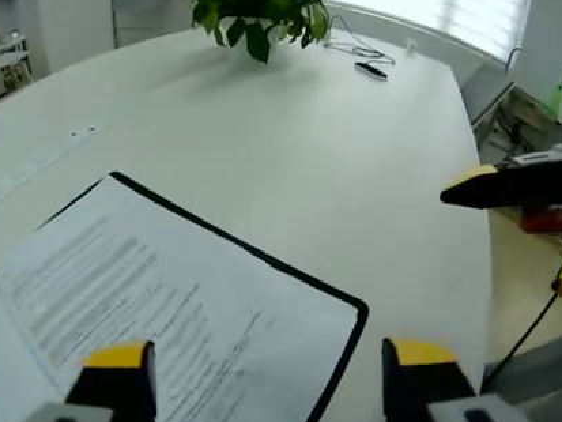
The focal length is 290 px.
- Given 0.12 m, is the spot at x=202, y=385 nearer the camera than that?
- no
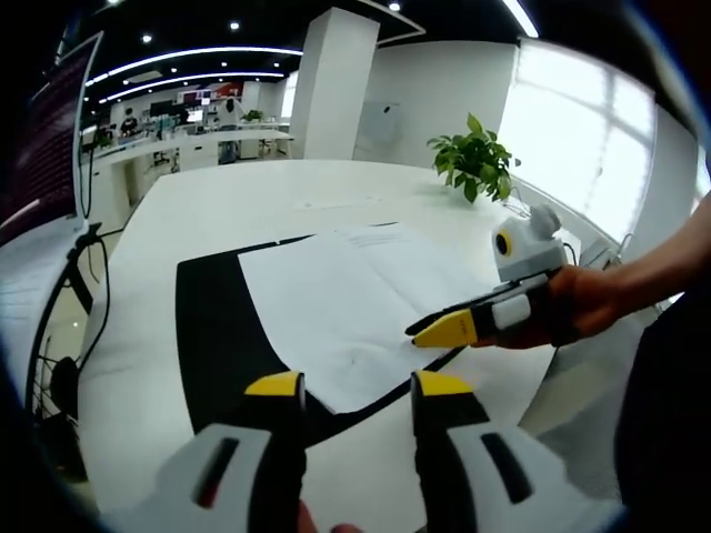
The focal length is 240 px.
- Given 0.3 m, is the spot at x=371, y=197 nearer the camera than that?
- no
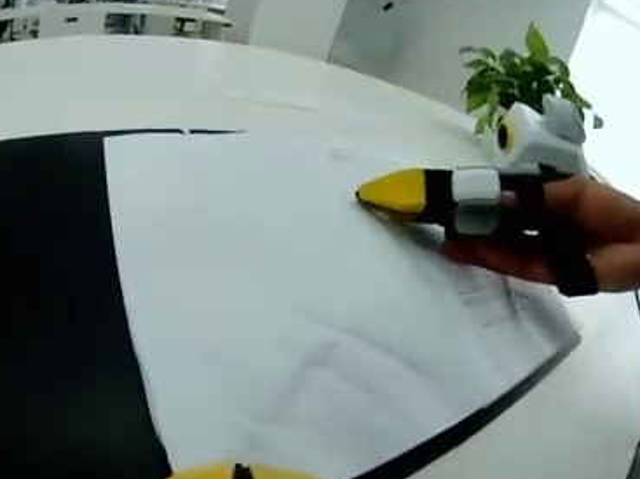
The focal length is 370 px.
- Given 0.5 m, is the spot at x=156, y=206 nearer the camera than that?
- yes
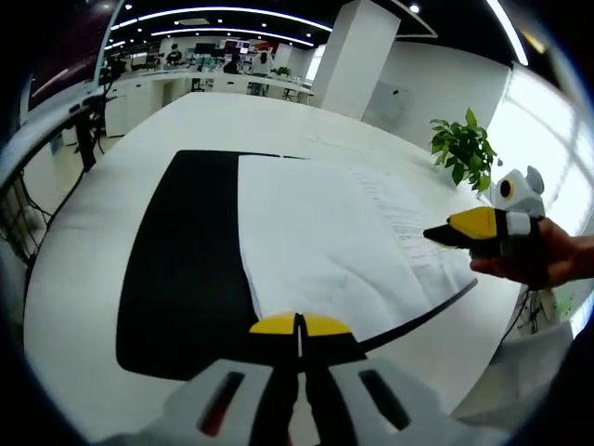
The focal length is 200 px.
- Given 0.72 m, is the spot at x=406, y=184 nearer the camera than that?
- yes
